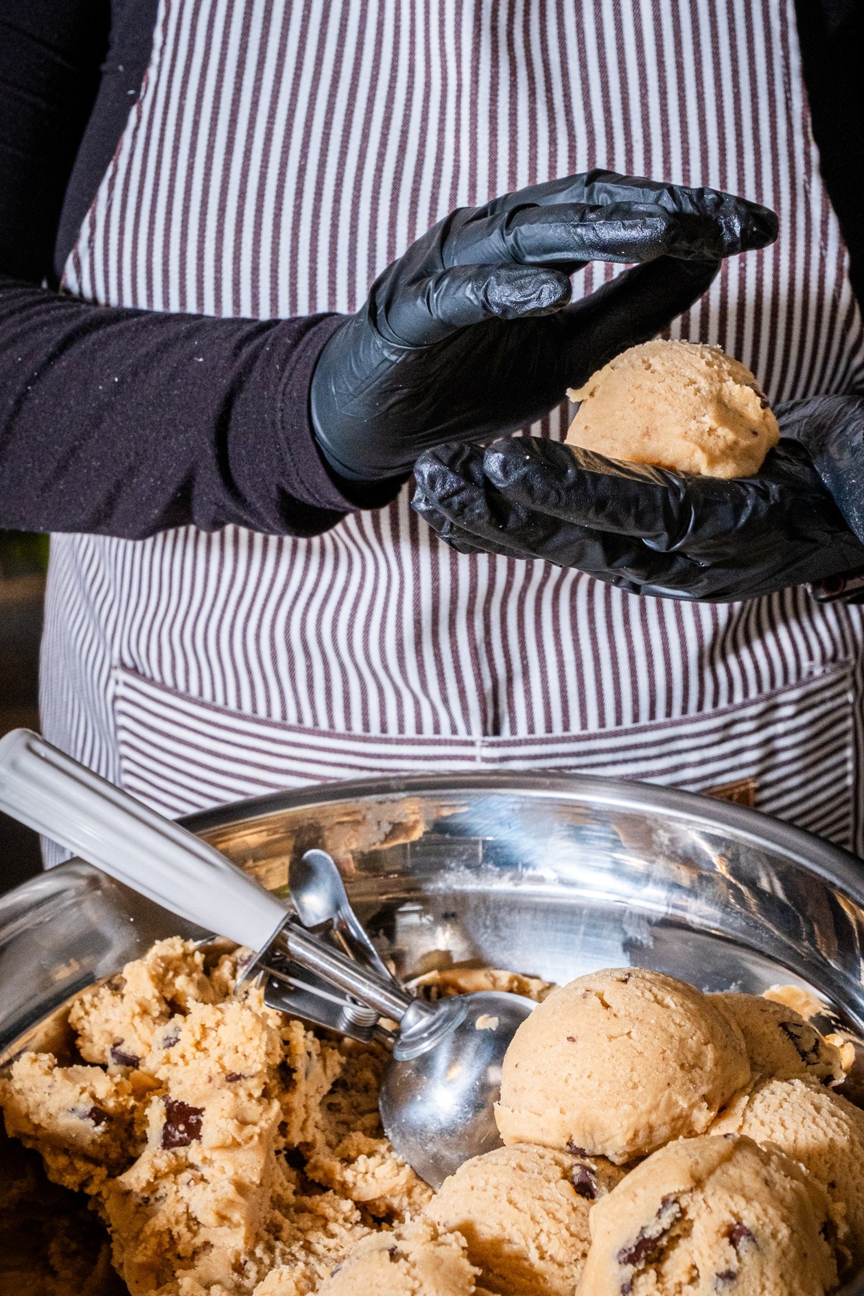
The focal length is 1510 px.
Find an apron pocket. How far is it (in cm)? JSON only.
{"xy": [658, 752], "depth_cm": 68.6}
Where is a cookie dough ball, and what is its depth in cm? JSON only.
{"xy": [620, 1066], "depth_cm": 47.6}
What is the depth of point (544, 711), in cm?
69.2
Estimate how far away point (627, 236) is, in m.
0.47
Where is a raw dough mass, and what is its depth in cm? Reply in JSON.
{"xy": [676, 409], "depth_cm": 53.6}
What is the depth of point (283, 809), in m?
0.57
